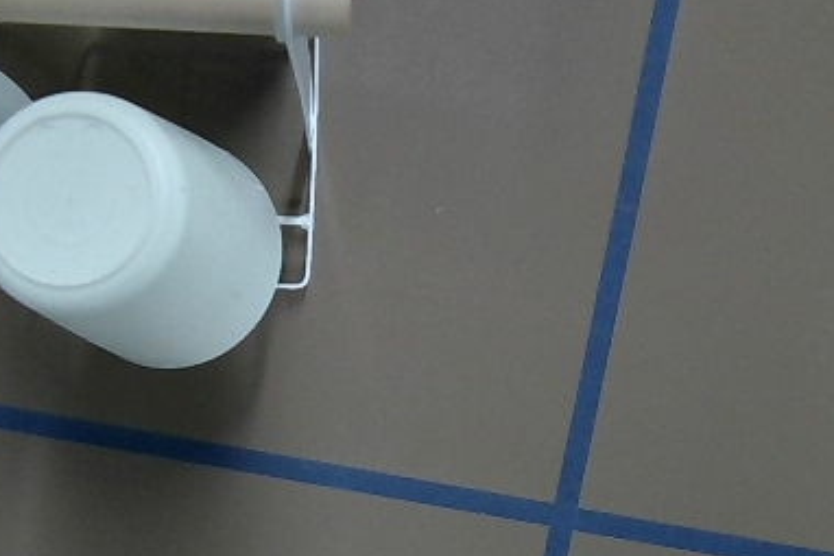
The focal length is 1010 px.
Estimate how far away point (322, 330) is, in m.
0.41
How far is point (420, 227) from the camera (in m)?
0.41
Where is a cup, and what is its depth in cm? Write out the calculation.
Location: (116, 223)
Opposite edges: (74, 330), (176, 127)
Size in pixels = sqrt((176 - 74)**2 + (330 - 127)**2) = 227 px
Actual size ~ 5.9 cm
Distance = focal length * actual size / size in pixels = 1010 * 5.9 / 227 = 26.3 cm
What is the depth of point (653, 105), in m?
0.41
